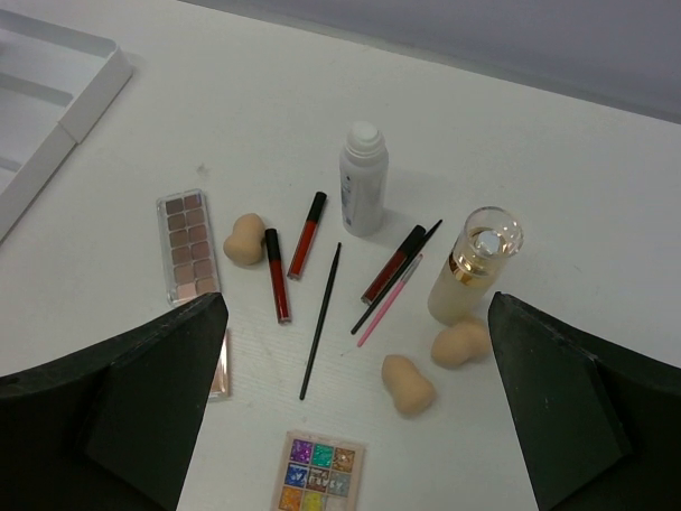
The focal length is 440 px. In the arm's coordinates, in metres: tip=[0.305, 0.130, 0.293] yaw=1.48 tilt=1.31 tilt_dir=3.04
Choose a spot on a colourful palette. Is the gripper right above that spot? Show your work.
Colourful palette: at (319, 474)
Spot straight below the gripper: (355, 399)
Error right in the image ≈ -0.031 m
Error up in the image ≈ -0.062 m
Image right, in the arm's axes = (cos(yaw), sin(yaw)) = (cos(1.48), sin(1.48)) = (0.091, 0.996)
Image up, in the arm's axes = (-sin(yaw), cos(yaw)) = (-0.996, 0.091)
Move = error right × image right + error up × image up = -0.031 × (0.091, 0.996) + (-0.062) × (-0.996, 0.091) = (0.059, -0.037) m
Goal = tip + move = (0.305, 0.130) + (0.059, -0.037) = (0.364, 0.093) m
Distance to move = √(0.059² + (-0.037)²) = 0.070 m
Lined up (within 0.02 m)? 0.070 ≥ 0.02, so no
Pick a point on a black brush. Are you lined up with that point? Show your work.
Black brush: at (320, 321)
Spot straight below the gripper: (355, 399)
Error right in the image ≈ -0.034 m
Error up in the image ≈ 0.074 m
Image right, in the arm's axes = (cos(yaw), sin(yaw)) = (cos(1.48), sin(1.48)) = (0.091, 0.996)
Image up, in the arm's axes = (-sin(yaw), cos(yaw)) = (-0.996, 0.091)
Move = error right × image right + error up × image up = -0.034 × (0.091, 0.996) + 0.074 × (-0.996, 0.091) = (-0.077, -0.027) m
Goal = tip + move = (0.305, 0.130) + (-0.077, -0.027) = (0.228, 0.103) m
Distance to move = √((-0.077)² + (-0.027)²) = 0.082 m
Lined up (within 0.02 m)? 0.082 ≥ 0.02, so no
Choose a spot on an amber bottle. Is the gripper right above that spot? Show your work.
Amber bottle: at (476, 267)
Spot straight below the gripper: (355, 399)
Error right in the image ≈ 0.088 m
Error up in the image ≈ 0.076 m
Image right, in the arm's axes = (cos(yaw), sin(yaw)) = (cos(1.48), sin(1.48)) = (0.091, 0.996)
Image up, in the arm's axes = (-sin(yaw), cos(yaw)) = (-0.996, 0.091)
Move = error right × image right + error up × image up = 0.088 × (0.091, 0.996) + 0.076 × (-0.996, 0.091) = (-0.068, 0.095) m
Goal = tip + move = (0.305, 0.130) + (-0.068, 0.095) = (0.237, 0.225) m
Distance to move = √((-0.068)² + 0.095²) = 0.117 m
Lined up (within 0.02 m)? 0.117 ≥ 0.02, so no
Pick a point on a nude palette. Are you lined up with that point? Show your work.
Nude palette: at (187, 244)
Spot straight below the gripper: (355, 399)
Error right in the image ≈ -0.180 m
Error up in the image ≈ 0.156 m
Image right, in the arm's axes = (cos(yaw), sin(yaw)) = (cos(1.48), sin(1.48)) = (0.091, 0.996)
Image up, in the arm's axes = (-sin(yaw), cos(yaw)) = (-0.996, 0.091)
Move = error right × image right + error up × image up = -0.180 × (0.091, 0.996) + 0.156 × (-0.996, 0.091) = (-0.172, -0.165) m
Goal = tip + move = (0.305, 0.130) + (-0.172, -0.165) = (0.133, -0.035) m
Distance to move = √((-0.172)² + (-0.165)²) = 0.238 m
Lined up (within 0.02 m)? 0.238 ≥ 0.02, so no
